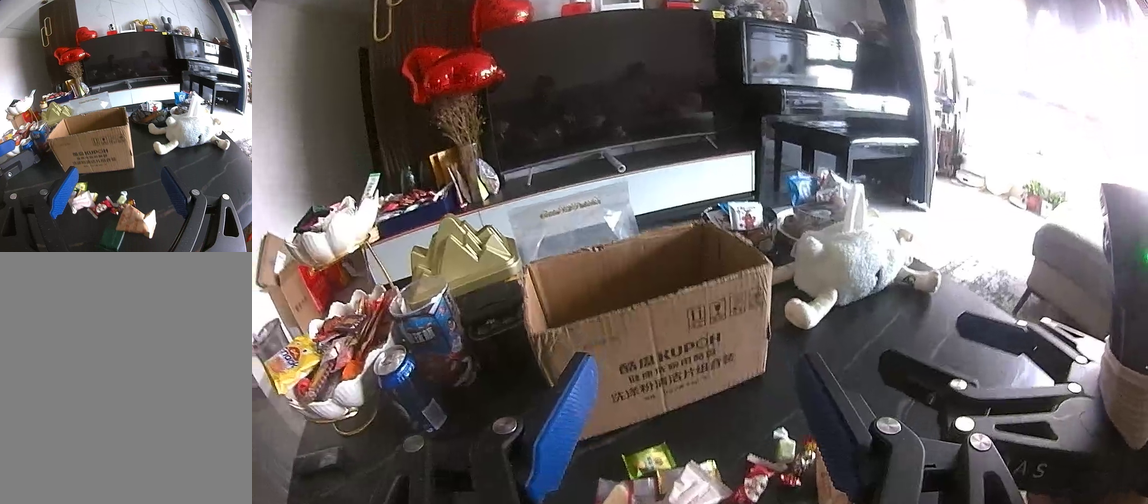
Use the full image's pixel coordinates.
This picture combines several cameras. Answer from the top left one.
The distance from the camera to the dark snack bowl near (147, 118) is 52.9 cm.
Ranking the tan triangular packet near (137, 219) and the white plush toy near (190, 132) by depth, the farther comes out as the white plush toy.
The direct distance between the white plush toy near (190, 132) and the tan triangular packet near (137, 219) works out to 30.7 cm.
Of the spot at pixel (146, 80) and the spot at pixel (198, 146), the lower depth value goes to the spot at pixel (198, 146).
